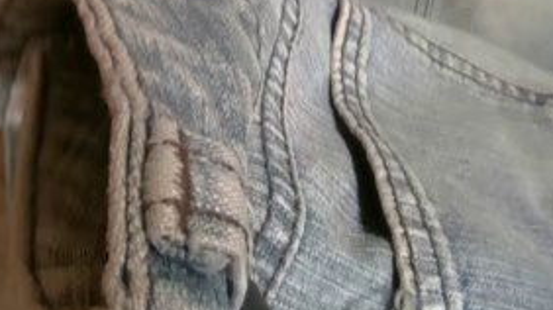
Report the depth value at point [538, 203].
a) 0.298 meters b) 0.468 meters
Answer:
a
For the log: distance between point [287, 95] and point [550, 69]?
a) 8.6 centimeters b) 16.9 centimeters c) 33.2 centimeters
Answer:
b
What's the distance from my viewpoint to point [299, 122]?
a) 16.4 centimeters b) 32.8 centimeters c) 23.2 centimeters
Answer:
c
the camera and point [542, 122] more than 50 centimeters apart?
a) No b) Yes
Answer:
a
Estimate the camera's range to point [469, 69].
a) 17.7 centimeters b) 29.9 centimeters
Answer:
b
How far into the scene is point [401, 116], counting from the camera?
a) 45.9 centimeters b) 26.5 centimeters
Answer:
b
